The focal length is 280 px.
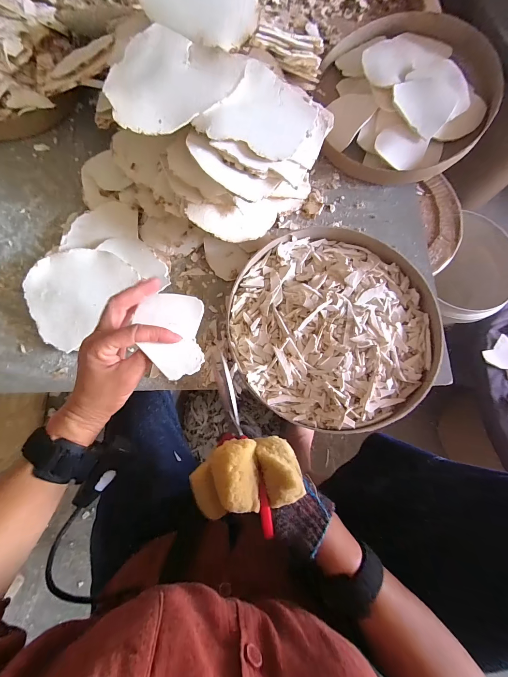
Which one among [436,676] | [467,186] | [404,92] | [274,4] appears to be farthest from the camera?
[467,186]

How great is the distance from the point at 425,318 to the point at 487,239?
53.3 centimetres

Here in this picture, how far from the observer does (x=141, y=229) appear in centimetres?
46.6

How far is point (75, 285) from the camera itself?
410 mm

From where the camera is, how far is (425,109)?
0.466 meters

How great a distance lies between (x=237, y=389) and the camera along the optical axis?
41.3cm

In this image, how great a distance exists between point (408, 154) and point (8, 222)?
67.3 centimetres

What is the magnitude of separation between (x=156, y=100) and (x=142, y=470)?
0.507 metres

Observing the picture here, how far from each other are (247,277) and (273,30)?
1.182ft

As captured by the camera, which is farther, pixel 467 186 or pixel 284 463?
pixel 467 186

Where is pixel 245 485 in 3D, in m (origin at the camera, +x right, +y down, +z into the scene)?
(-0.007, 0.125, 0.240)

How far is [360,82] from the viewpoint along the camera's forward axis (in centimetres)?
50.2

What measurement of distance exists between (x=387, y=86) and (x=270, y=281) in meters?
0.381

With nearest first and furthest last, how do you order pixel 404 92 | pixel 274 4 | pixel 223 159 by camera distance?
1. pixel 223 159
2. pixel 404 92
3. pixel 274 4

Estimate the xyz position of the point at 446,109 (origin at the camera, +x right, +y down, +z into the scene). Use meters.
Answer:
(0.316, -0.376, 0.464)

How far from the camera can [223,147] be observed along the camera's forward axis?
364 mm

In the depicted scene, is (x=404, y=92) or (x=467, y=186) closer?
(x=404, y=92)

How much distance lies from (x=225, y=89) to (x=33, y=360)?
0.455 meters

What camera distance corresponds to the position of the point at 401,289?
438 millimetres

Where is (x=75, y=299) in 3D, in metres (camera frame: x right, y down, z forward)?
(-0.258, -0.057, 0.409)

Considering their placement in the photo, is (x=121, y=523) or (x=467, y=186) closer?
(x=121, y=523)

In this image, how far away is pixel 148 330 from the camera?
277 millimetres

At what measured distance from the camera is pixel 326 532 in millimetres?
257
